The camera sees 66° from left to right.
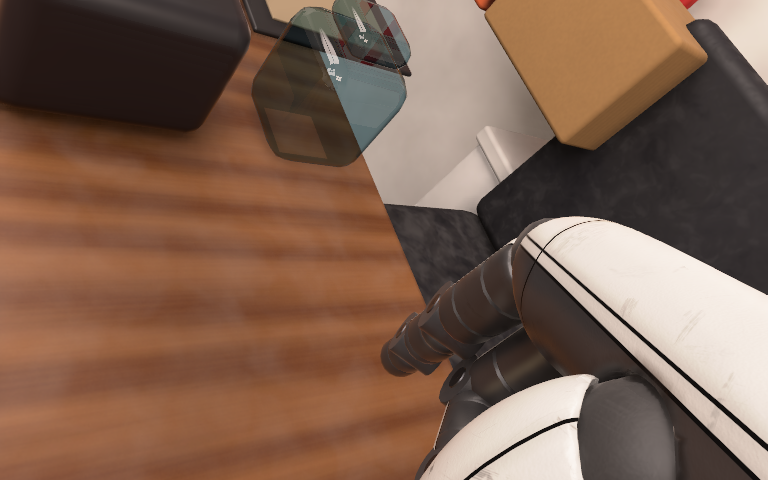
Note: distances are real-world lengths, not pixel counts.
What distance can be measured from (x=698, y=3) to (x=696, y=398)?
1363mm

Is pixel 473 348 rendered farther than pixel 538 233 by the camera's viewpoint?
Yes

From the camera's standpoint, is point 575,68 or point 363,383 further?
point 575,68

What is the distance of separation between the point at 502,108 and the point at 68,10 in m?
1.303

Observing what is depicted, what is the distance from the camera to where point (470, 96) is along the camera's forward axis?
164.4 cm

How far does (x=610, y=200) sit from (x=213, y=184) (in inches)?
27.00

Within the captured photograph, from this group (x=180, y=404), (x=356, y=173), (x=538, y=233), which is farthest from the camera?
(x=356, y=173)

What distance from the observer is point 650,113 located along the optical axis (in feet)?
3.027

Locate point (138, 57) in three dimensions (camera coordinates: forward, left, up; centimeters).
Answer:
(43.5, 18.1, 13.5)

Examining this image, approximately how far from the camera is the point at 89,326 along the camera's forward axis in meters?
0.393

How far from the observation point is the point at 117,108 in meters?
0.470

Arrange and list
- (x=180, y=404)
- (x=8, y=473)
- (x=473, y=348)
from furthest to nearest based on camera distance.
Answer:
(x=180, y=404) → (x=8, y=473) → (x=473, y=348)

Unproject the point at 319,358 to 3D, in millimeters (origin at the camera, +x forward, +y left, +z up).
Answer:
(490, 54, -99)

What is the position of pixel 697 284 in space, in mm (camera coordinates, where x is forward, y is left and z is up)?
(107, -57, -8)

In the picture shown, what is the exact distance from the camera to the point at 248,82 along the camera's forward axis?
0.635 meters

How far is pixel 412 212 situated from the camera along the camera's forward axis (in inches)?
42.32

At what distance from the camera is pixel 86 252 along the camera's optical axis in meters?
0.420

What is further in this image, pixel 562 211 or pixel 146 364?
pixel 562 211

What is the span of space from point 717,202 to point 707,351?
2.867 ft

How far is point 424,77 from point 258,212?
1343 mm

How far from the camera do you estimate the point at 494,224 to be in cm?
114.2

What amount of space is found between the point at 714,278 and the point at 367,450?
40.1cm

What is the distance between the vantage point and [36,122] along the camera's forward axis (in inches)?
17.88
